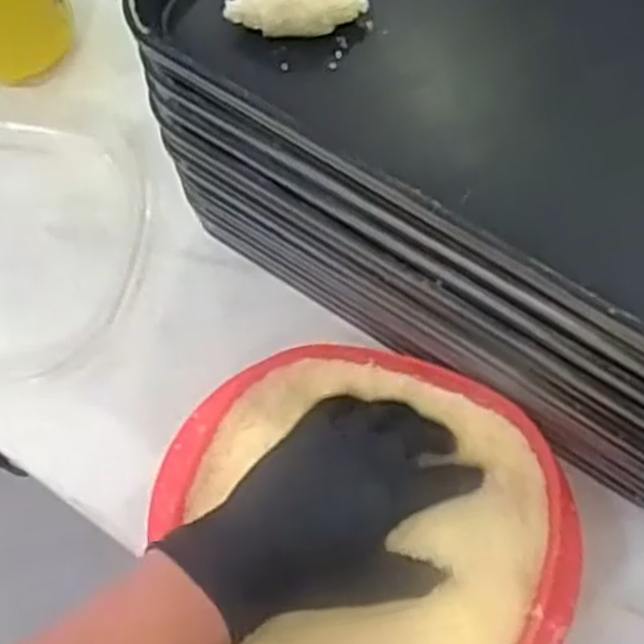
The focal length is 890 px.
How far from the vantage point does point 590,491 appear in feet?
1.914

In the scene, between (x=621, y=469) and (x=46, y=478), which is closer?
(x=621, y=469)

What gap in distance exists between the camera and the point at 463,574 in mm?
496

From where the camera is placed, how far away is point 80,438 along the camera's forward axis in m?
0.612

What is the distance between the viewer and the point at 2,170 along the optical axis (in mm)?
678

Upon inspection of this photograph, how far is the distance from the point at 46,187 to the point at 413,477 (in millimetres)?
367

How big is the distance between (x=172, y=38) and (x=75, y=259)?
0.762ft

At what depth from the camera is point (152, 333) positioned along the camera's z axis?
0.641 meters

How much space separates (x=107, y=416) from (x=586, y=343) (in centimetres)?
34.6

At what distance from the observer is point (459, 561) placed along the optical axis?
1.632ft

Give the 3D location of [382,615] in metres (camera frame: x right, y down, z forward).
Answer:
(0.034, 0.165, 0.495)

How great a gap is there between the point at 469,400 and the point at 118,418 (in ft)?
0.806

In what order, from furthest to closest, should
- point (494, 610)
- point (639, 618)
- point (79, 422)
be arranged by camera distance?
point (79, 422), point (639, 618), point (494, 610)

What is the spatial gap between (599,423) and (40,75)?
0.504 m

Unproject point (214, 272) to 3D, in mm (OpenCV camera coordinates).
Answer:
(-78, -36, 654)

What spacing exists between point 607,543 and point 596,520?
0.016 m

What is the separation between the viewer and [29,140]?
27.11 inches

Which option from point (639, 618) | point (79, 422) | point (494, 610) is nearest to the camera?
point (494, 610)

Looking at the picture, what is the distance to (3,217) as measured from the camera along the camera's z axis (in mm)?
666

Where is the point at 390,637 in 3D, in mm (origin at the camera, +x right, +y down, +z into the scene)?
(38, 176, 489)

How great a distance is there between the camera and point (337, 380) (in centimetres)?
54.8

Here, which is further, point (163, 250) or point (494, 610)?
point (163, 250)

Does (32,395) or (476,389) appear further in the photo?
(32,395)
